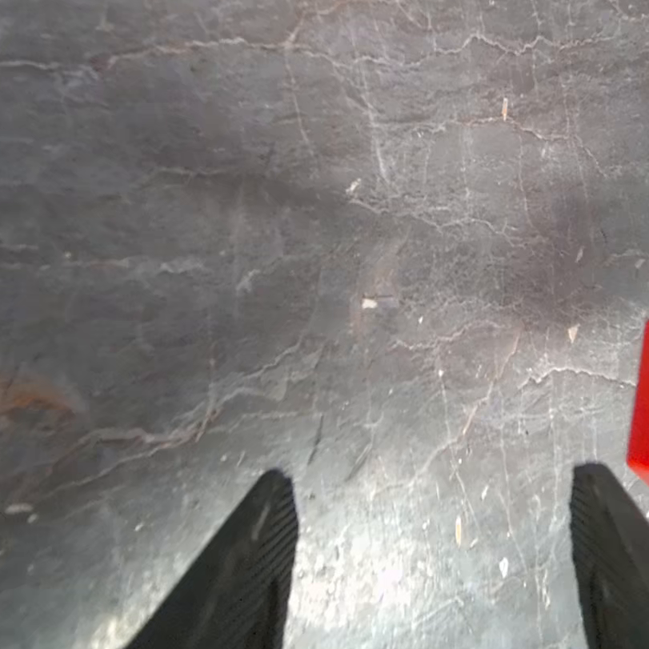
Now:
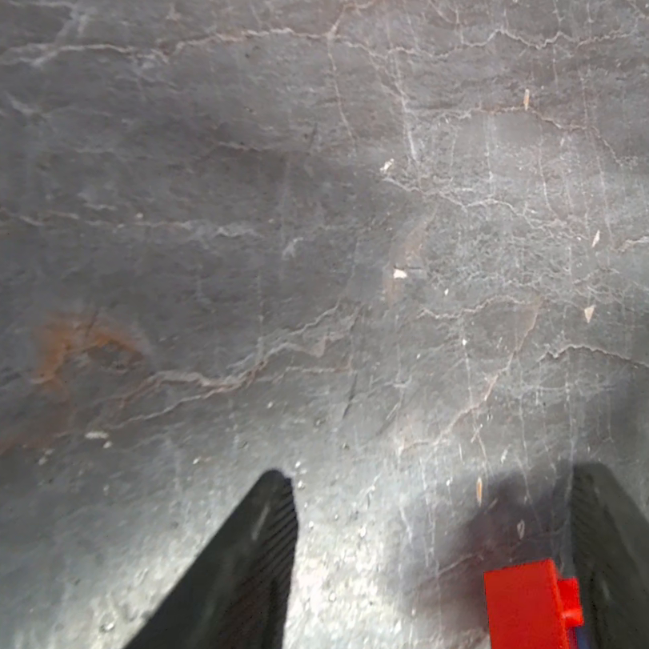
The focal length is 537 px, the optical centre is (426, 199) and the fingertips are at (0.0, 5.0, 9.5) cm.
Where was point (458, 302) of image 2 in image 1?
[434, 330]
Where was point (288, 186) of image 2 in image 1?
[242, 213]
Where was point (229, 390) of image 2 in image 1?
[176, 444]
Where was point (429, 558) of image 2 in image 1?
[404, 608]
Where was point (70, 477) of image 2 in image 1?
out of view
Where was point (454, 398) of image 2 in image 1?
[431, 435]
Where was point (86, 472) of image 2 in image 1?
[6, 552]
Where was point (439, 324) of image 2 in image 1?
[413, 355]
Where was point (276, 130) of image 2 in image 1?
[227, 151]
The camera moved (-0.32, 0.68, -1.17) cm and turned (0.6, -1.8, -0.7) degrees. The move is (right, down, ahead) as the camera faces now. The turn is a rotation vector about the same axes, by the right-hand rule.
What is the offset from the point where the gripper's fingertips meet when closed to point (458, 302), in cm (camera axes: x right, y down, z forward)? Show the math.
Match in image 1: (434, 330)
Lens distortion: small
Without the rotation = (434, 330) rotated by (-0.6, 1.8, 0.7) degrees = (449, 336)
Parallax in y = 336 - 302 = 34 px
Pixels from centre = 336 - 199 = 137 px
Depth = (focal length * move down - pixels from centre * move ahead) / parallax = (537 * 0.68 - 137 * (-1.17)) / 34 = (365.16 - (-160.29)) / 34 = 525.45 / 34 = 15.5 cm
Right of the camera ≈ 0.9 cm
Down from the camera ≈ 2.8 cm
From the fingertips = (right, down, depth) - fingertips = (0.9, 2.8, 15.5) - (0.0, 5.0, 9.5) = (0.9, -2.2, 6.0) cm
Between the fingers? no
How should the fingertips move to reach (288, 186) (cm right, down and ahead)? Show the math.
Match in image 1: (242, 213)
Lens distortion: small
Without the rotation = (242, 213) rotated by (-0.6, 1.8, 0.7) degrees = (260, 216)
Parallax in y = 216 - 186 = 30 px
Pixels from centre = 216 - 199 = 17 px
Depth = (focal length * move down - pixels from centre * move ahead) / parallax = (537 * 0.68 - 17 * (-1.17)) / 30 = (365.16 - (-19.89)) / 30 = 385.05 / 30 = 12.8 cm
Right of the camera = (x - centre x) * depth / focal length = (288 - 426) * 12.8 / 537 = -3.3 cm
Down from the camera = (y - centre y) * depth / focal length = (186 - 199) * 12.8 / 537 = -0.3 cm
From the fingertips = (right, down, depth) - fingertips = (-3.3, -0.3, 12.8) - (0.0, 5.0, 9.5) = (-3.3, -5.3, 3.3) cm
Between the fingers? no
